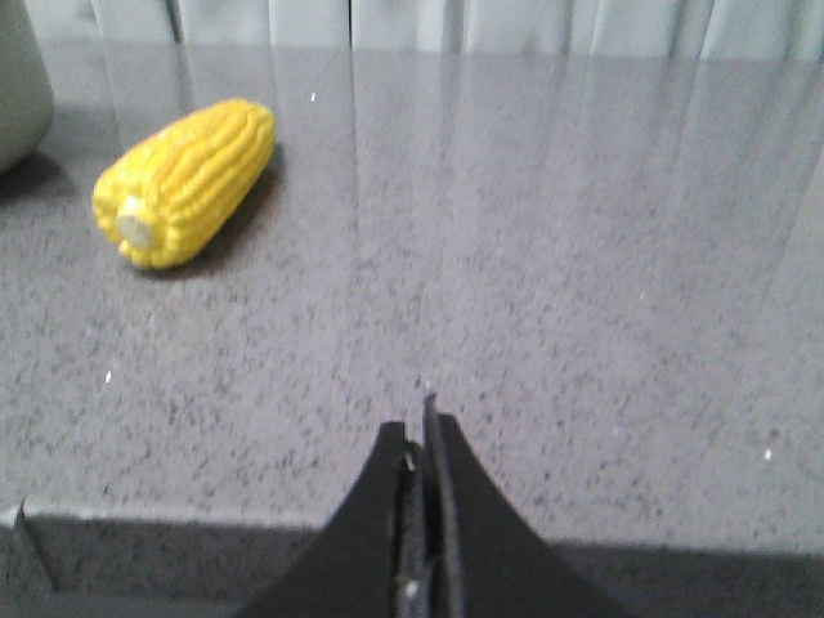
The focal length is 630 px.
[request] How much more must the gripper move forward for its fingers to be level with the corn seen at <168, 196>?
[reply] 17.1 cm
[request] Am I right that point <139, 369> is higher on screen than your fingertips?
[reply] yes
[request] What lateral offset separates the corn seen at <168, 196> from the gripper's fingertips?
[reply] left 10.7 cm
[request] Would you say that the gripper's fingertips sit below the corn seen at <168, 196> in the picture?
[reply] yes
